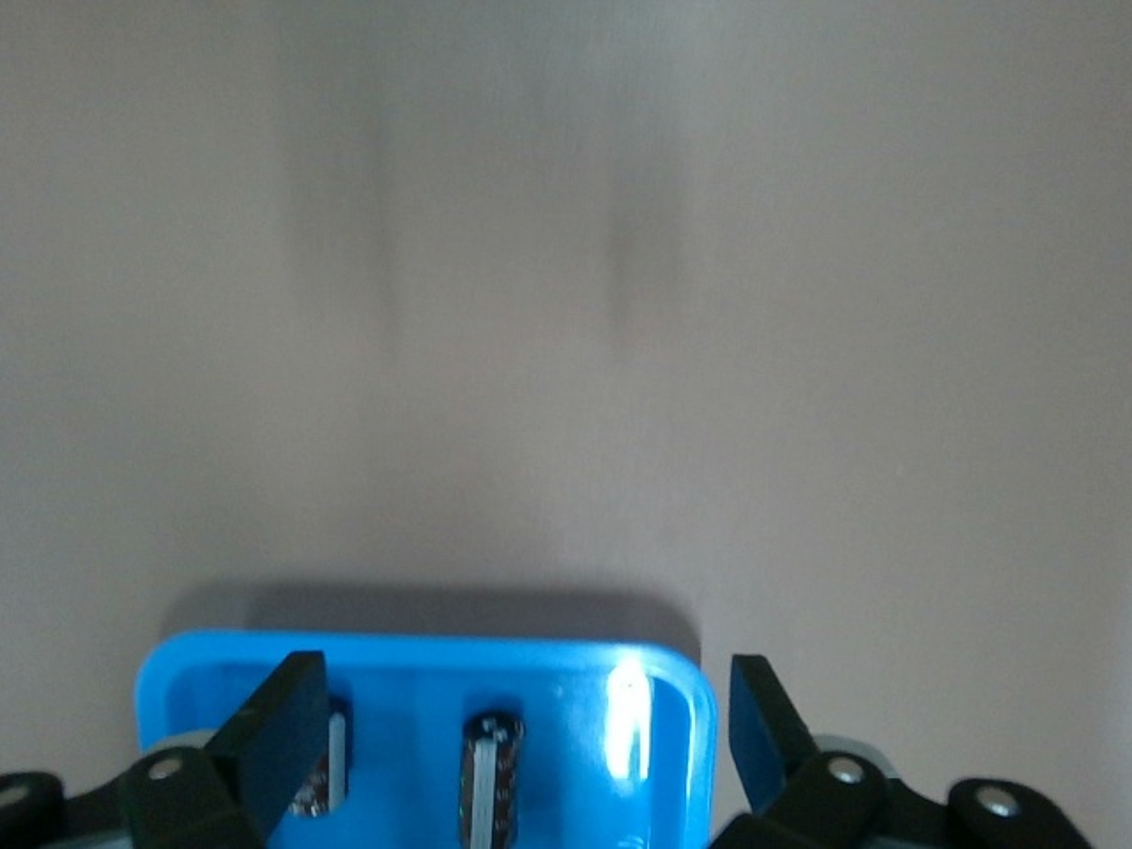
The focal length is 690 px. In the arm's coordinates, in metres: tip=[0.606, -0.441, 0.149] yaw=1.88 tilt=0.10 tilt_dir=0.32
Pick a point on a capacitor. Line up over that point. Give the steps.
Capacitor: at (492, 734)
Where the gripper would land: (548, 502)
Gap right in the picture: about -0.028 m
Gap up in the picture: about -0.105 m
Picture right, in the arm's axes = (cos(yaw), sin(yaw)) = (cos(1.88), sin(1.88)) = (-0.304, 0.953)
Picture up, in the arm's axes = (-sin(yaw), cos(yaw)) = (-0.953, -0.304)
Move = gap right * picture right + gap up * picture up = -0.028 * (-0.304, 0.953) + (-0.105) * (-0.953, -0.304) = (0.109, 0.005) m
Target = tip + move = (0.606, -0.441) + (0.109, 0.005) = (0.715, -0.436) m
Distance to move = sqrt(0.109^2 + 0.005^2) = 0.109 m
Lined up before the move (within 0.02 m)? 0.109 >= 0.02, so no
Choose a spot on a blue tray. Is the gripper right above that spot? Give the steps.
Blue tray: at (619, 715)
Where the gripper would land: (548, 502)
Gap right in the picture: about 0.032 m
Gap up in the picture: about -0.111 m
Picture right, in the arm's axes = (cos(yaw), sin(yaw)) = (cos(1.88), sin(1.88)) = (-0.304, 0.953)
Picture up, in the arm's axes = (-sin(yaw), cos(yaw)) = (-0.953, -0.304)
Move = gap right * picture right + gap up * picture up = 0.032 * (-0.304, 0.953) + (-0.111) * (-0.953, -0.304) = (0.096, 0.064) m
Target = tip + move = (0.606, -0.441) + (0.096, 0.064) = (0.702, -0.377) m
Distance to move = sqrt(0.096^2 + 0.064^2) = 0.115 m
Lined up (within 0.02 m)? 0.115 >= 0.02, so no
